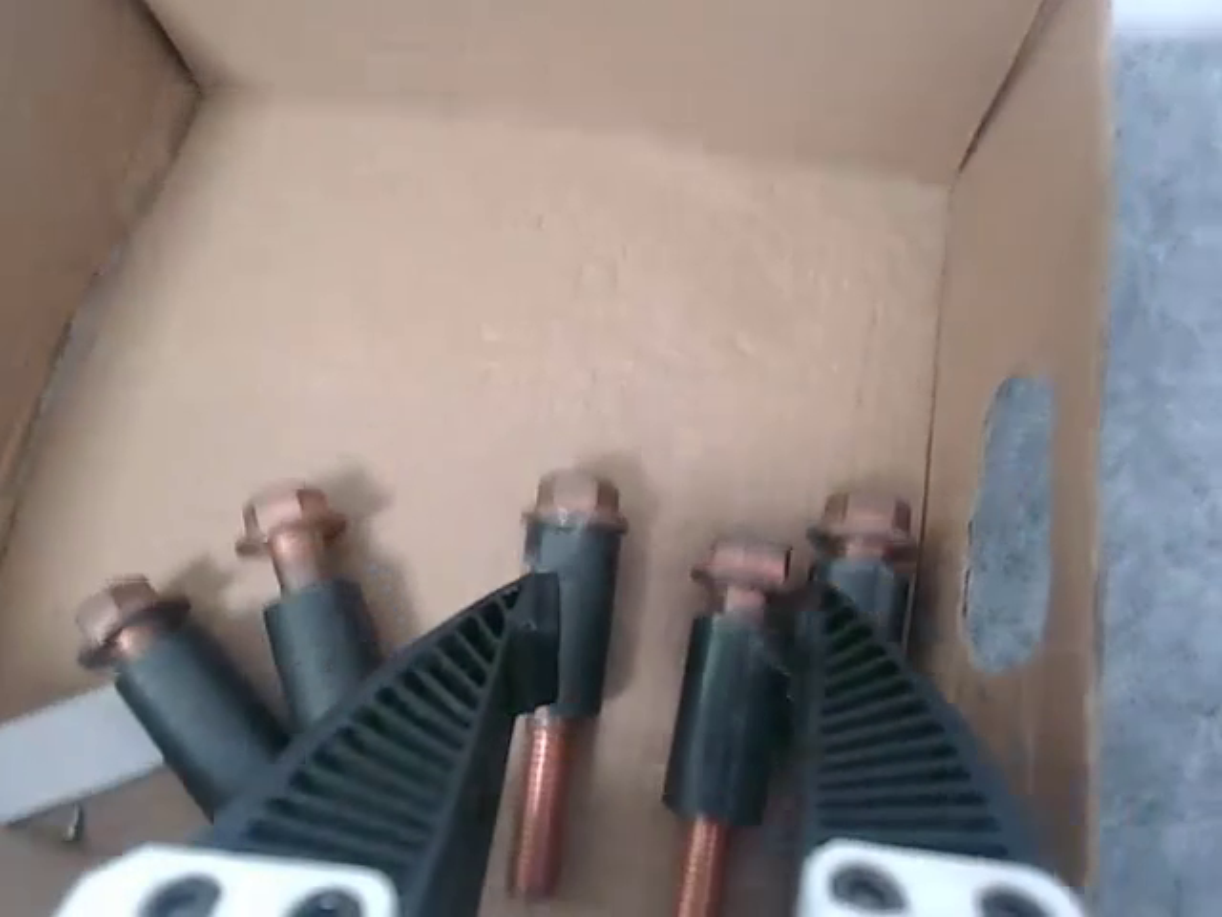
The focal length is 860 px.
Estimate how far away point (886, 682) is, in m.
0.104
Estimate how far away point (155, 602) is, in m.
0.158
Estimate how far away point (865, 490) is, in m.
0.178
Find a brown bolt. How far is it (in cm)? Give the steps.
Position in the image: (291, 520)
Endpoints: (252, 497), (327, 565)
Apparent size = √((327 − 252)² + (565 − 497)²) = 101 px
Real size ≈ 2.0 cm
Distance = focal length × real size ÷ apparent size = 860 × 2.0 ÷ 101 = 17.0 cm
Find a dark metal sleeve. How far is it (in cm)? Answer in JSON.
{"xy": [319, 635], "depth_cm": 15.7}
